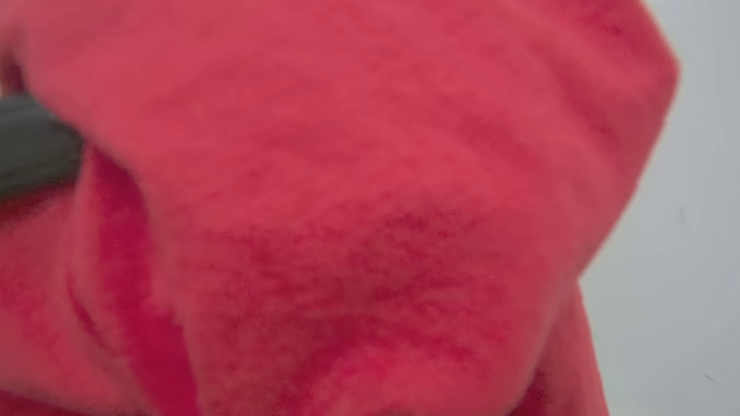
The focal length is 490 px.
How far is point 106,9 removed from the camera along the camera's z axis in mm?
63

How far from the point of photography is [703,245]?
58.1 cm

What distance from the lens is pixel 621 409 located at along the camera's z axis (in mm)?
712

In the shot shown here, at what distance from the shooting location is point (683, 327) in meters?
0.62

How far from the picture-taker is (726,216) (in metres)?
0.56

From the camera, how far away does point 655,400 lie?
67.2 centimetres

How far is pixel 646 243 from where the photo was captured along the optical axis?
62.6 centimetres

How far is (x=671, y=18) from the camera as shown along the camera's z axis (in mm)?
545

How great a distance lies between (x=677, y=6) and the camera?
0.54m
